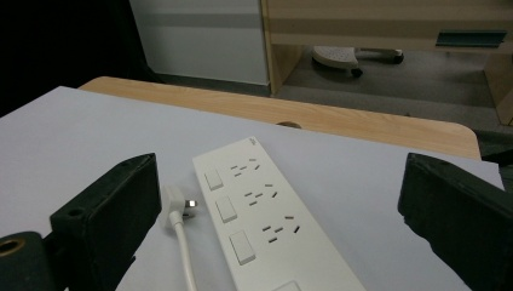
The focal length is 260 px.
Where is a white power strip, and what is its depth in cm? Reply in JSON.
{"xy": [283, 257], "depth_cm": 21.2}
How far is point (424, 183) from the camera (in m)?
0.082
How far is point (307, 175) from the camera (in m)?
0.309
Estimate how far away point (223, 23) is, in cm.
146.1
